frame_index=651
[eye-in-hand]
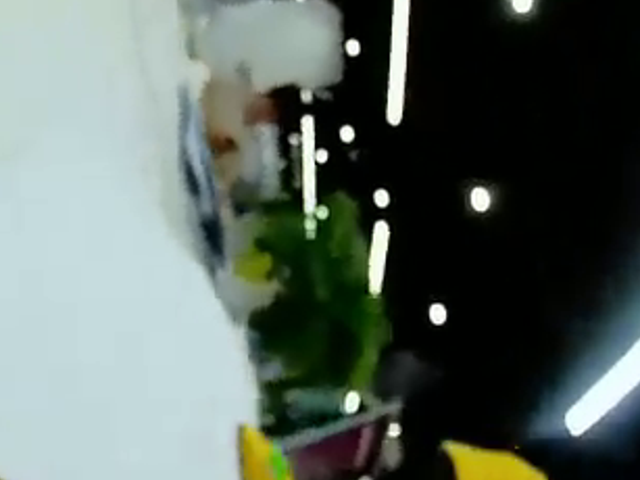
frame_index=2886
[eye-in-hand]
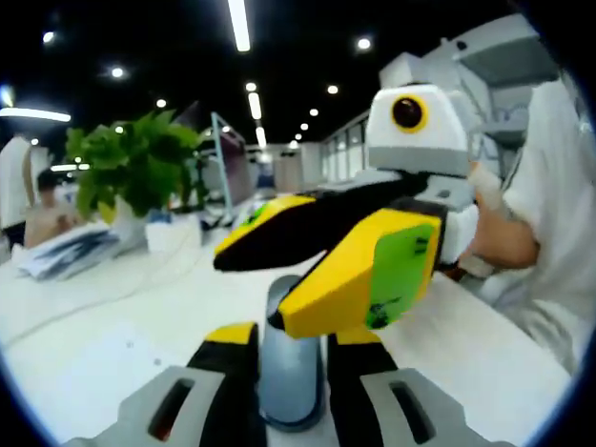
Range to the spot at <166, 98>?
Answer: 284.6cm
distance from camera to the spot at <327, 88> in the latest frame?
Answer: 324.2cm
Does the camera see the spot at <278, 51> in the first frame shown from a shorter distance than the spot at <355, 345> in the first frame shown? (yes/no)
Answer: no
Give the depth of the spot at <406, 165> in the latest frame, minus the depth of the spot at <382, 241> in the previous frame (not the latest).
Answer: -574.6cm
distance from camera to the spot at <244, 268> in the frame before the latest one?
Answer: 66.4cm
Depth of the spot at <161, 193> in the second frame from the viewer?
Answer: 29.0cm
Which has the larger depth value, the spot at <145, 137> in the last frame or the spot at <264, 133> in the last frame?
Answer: the spot at <264, 133> in the last frame
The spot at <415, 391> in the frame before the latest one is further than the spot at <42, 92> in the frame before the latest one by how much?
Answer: 188.5cm
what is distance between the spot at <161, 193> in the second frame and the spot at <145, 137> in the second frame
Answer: 11.4cm
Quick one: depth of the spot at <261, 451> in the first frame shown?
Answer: 19.6cm
